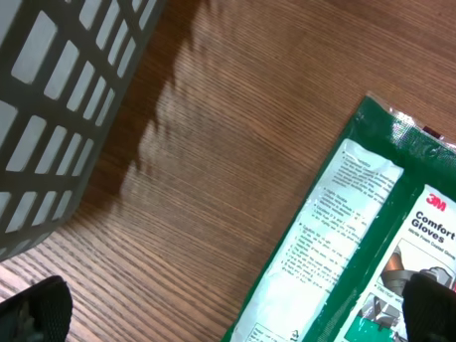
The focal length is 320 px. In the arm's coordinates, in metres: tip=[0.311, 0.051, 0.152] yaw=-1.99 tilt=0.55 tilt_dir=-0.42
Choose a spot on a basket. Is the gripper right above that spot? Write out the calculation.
Basket: at (20, 118)
Where the gripper would land: (237, 240)
Offset right in the image ≈ -0.092 m
Offset up in the image ≈ 0.061 m
Image right, in the arm's axes = (cos(yaw), sin(yaw)) = (cos(-1.99), sin(-1.99)) = (-0.407, -0.913)
Image up, in the arm's axes = (-sin(yaw), cos(yaw)) = (0.913, -0.407)
Move = offset right × image right + offset up × image up = -0.092 × (-0.407, -0.913) + 0.061 × (0.913, -0.407) = (0.093, 0.059) m
New position = tip + move = (0.311, 0.051) + (0.093, 0.059) = (0.404, 0.110) m
Distance to move = √(0.093² + 0.059²) = 0.110 m
Lined up (within 0.02 m)? 0.110 ≥ 0.02, so no
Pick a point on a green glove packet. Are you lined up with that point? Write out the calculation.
Green glove packet: at (369, 268)
Where the gripper would land: (237, 240)
Offset right in the image ≈ 0.099 m
Offset up in the image ≈ -0.018 m
Image right, in the arm's axes = (cos(yaw), sin(yaw)) = (cos(-1.99), sin(-1.99)) = (-0.407, -0.913)
Image up, in the arm's axes = (-sin(yaw), cos(yaw)) = (0.913, -0.407)
Move = offset right × image right + offset up × image up = 0.099 × (-0.407, -0.913) + (-0.018) × (0.913, -0.407) = (-0.057, -0.083) m
New position = tip + move = (0.311, 0.051) + (-0.057, -0.083) = (0.254, -0.032) m
Distance to move = √((-0.057)² + (-0.083)²) = 0.101 m
Lined up (within 0.02 m)? 0.101 ≥ 0.02, so no
